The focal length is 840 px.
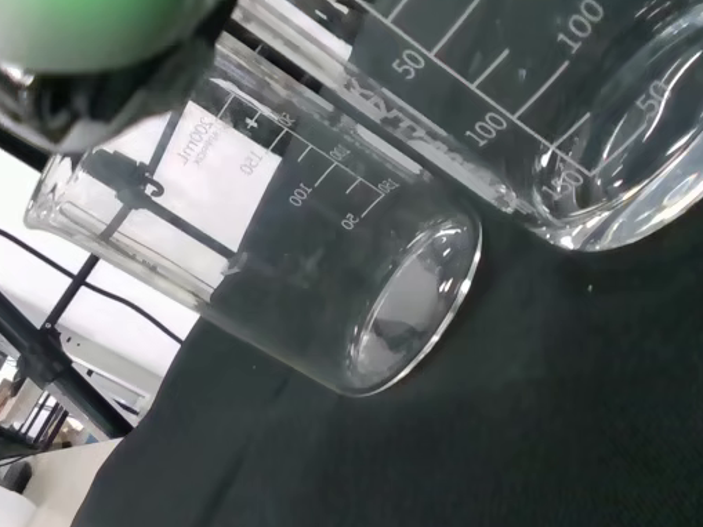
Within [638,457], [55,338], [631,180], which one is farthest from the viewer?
[55,338]

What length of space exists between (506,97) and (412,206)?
0.316 ft

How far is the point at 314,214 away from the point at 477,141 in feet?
0.29

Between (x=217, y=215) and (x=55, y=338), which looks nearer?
(x=217, y=215)

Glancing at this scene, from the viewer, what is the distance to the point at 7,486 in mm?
921

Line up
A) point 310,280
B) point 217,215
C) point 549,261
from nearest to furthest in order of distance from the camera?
point 549,261, point 217,215, point 310,280

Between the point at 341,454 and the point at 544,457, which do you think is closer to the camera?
the point at 544,457

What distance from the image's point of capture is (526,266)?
18.7 cm

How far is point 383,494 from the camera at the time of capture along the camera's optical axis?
0.18 meters

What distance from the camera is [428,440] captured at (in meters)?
0.18

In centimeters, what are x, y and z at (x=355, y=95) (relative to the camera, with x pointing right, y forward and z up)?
(0.1, 15.4, 3.0)

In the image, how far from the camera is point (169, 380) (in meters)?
0.48

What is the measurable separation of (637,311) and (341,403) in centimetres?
10.9

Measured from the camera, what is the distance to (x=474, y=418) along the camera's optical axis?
0.558ft

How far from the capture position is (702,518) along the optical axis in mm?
109

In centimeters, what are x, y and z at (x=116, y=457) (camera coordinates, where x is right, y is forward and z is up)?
(-13.2, 47.2, -10.9)

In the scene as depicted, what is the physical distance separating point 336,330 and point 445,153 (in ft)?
0.30

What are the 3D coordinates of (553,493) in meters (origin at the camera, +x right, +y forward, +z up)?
(0.033, 0.137, -0.037)

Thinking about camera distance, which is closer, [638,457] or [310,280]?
[638,457]

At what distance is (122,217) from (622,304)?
0.383ft

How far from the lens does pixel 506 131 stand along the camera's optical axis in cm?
14.8

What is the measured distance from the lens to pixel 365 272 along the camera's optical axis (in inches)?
9.75

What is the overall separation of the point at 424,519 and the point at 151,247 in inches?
3.75
